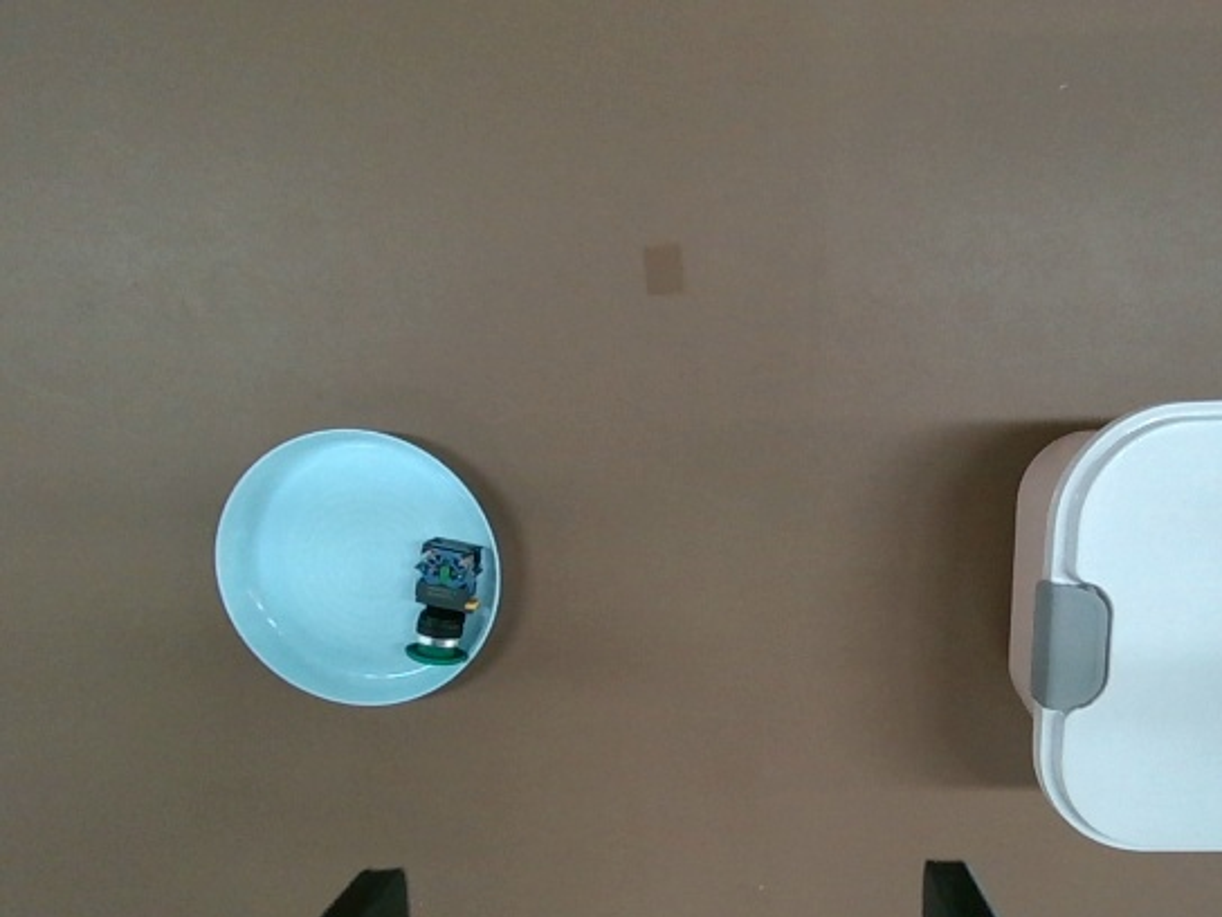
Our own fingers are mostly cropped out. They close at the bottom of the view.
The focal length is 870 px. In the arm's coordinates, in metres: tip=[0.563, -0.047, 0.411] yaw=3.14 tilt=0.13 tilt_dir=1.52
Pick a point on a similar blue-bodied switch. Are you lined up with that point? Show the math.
Similar blue-bodied switch: pixel (443, 596)
Spot straight below the gripper: (713, 504)
Offset right in the image ~ -0.172 m
Offset up in the image ~ -0.049 m
Image right, in the arm's axes = (cos(yaw), sin(yaw)) = (cos(3.14), sin(3.14)) = (-1.000, 0.002)
Image up, in the arm's axes = (-sin(yaw), cos(yaw)) = (-0.002, -1.000)
Move = offset right * image right + offset up * image up = -0.172 * (-1.000, 0.002) + (-0.049) * (-0.002, -1.000) = (0.172, 0.049) m
Target = tip + move = (0.563, -0.047) + (0.172, 0.049) = (0.735, 0.002) m
Length of the move = sqrt(0.172**2 + 0.049**2) = 0.179 m
Lined up (within 0.02 m)? 0.179 >= 0.02, so no
